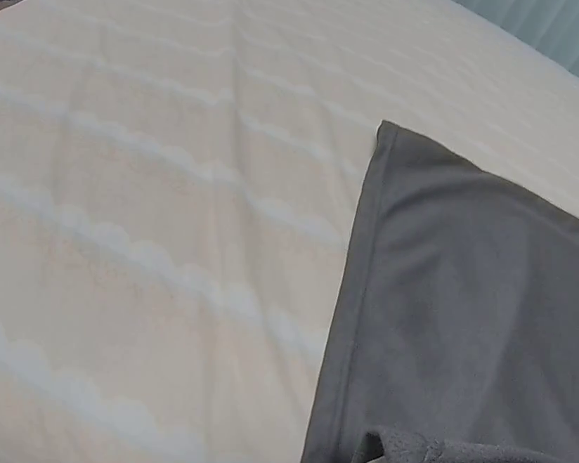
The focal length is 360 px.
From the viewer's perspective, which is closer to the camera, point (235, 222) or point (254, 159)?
point (235, 222)

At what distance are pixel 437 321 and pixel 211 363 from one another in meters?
0.13

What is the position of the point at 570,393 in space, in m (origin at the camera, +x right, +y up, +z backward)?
(0.182, -0.106, -0.177)

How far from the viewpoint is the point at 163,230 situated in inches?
8.46

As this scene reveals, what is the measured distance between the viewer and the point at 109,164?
9.47 inches

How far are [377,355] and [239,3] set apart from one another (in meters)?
0.51

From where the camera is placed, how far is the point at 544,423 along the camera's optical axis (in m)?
0.16

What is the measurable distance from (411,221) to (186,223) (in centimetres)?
15.2

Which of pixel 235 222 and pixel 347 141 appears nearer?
pixel 235 222

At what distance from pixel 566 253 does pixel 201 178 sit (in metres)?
0.32

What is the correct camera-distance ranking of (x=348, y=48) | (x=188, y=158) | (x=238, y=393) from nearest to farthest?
1. (x=238, y=393)
2. (x=188, y=158)
3. (x=348, y=48)

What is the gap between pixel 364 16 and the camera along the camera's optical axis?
0.59m

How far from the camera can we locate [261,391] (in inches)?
6.52

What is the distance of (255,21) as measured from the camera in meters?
0.46

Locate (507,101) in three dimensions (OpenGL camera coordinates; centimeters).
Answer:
(34.3, 22.7, -51.6)

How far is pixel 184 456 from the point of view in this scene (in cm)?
14.3

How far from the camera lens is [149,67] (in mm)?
329

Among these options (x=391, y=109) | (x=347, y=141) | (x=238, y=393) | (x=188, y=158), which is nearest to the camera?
(x=238, y=393)

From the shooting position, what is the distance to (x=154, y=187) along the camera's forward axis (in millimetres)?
235

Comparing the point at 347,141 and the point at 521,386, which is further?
the point at 347,141

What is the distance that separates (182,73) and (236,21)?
0.16 meters

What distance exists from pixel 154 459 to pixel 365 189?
215 millimetres

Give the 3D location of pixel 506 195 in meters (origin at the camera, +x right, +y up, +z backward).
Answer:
(0.204, 0.040, -0.308)
